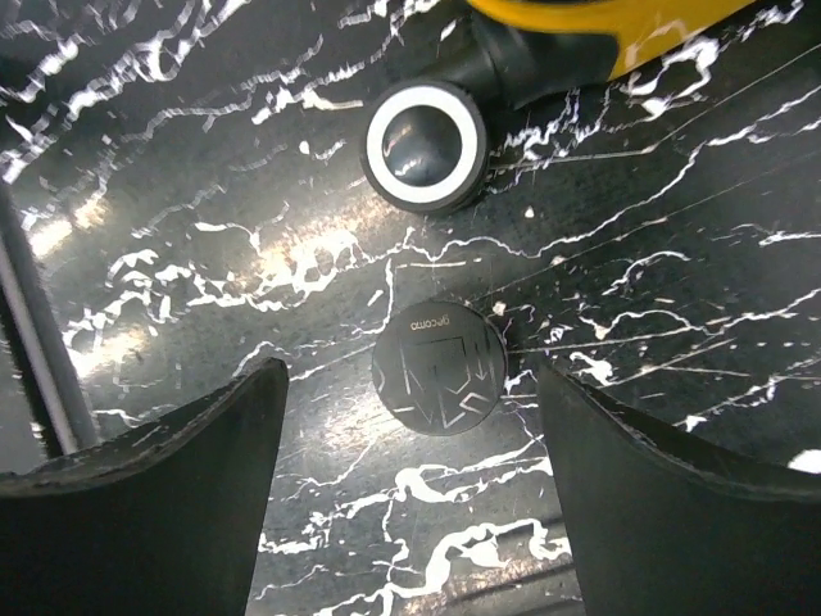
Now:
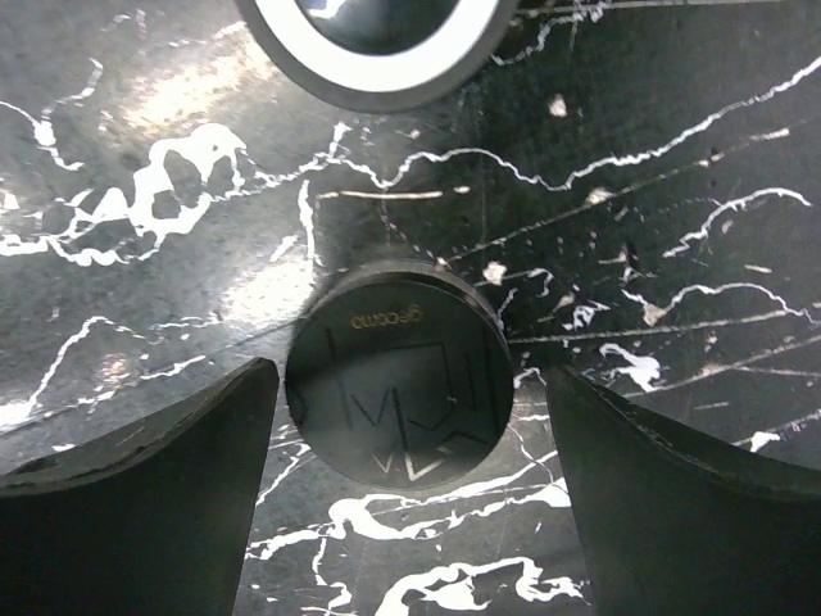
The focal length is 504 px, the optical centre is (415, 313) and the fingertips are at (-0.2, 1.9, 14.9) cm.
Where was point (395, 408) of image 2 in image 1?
[435, 379]
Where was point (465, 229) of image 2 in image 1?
[480, 282]
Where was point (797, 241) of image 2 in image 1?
[685, 283]
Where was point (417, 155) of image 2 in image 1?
[451, 242]
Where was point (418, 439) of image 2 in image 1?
[449, 399]
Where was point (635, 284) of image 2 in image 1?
[587, 312]
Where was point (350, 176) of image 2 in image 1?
[415, 255]
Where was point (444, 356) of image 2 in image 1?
[462, 345]
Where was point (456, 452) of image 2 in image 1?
[472, 407]
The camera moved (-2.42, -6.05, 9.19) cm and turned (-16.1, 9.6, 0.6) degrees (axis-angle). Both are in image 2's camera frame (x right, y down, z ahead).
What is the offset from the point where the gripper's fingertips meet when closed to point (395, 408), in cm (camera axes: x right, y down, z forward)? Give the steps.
In image 1: (435, 379)
Lens distortion: small
With the camera's turn undone = (435, 379) rotated by (16.1, -9.6, -0.6) degrees = (350, 236)
Disparity in y = 236 - 408 = -172 px
Pixels from centre = 236 - 313 = -77 px
Depth = (focal length * move down - pixels from centre * move ahead) / disparity = (504 * (-6.05) - (-77) * 9.19) / (-172) = (-3049.2 - (-707.63)) / (-172) = -2341.57 / (-172) = 13.6 cm
Right of the camera = (x - centre x) * depth / focal length = (395 - 415) * 13.6 / 504 = -0.5 cm
Down from the camera = (y - centre y) * depth / focal length = (408 - 313) * 13.6 / 504 = 2.6 cm
From the fingertips = (right, down, depth) - fingertips = (-0.5, 2.6, 13.6) - (-0.2, 1.9, 14.9) = (-0.3, 0.7, -1.3) cm
Would closing now pinch that exact spot? yes
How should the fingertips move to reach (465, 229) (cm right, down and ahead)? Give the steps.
In image 1: (480, 282)
Lens distortion: small
With the camera's turn undone = (480, 282) rotated by (16.1, -9.6, -0.6) degrees = (395, 134)
Disparity in y = 134 - 229 = -95 px
Pixels from centre = 134 - 313 = -179 px
Depth = (focal length * move down - pixels from centre * move ahead) / disparity = (504 * (-6.05) - (-179) * 9.19) / (-95) = (-3049.2 - (-1645.01)) / (-95) = -1404.19 / (-95) = 14.8 cm
Right of the camera = (x - centre x) * depth / focal length = (465 - 415) * 14.8 / 504 = 1.5 cm
Down from the camera = (y - centre y) * depth / focal length = (229 - 313) * 14.8 / 504 = -2.5 cm
From the fingertips = (right, down, depth) - fingertips = (1.5, -2.5, 14.8) - (-0.2, 1.9, 14.9) = (1.7, -4.4, -0.1) cm
Would closing now pinch that exact spot? no
